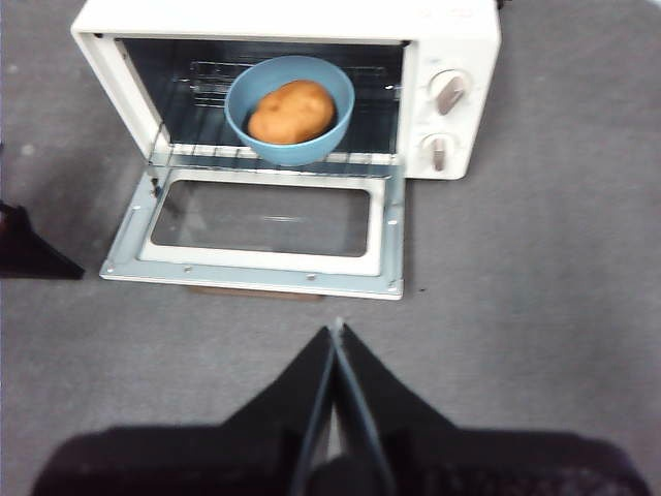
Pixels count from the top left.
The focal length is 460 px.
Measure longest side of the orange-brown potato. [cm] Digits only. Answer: 8.6
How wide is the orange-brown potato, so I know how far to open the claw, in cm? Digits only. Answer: 5.6
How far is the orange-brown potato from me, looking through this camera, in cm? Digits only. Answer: 42.4
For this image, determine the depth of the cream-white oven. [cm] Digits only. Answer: 36.9
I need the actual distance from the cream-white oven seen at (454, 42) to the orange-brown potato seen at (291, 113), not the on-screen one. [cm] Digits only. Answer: 15.0
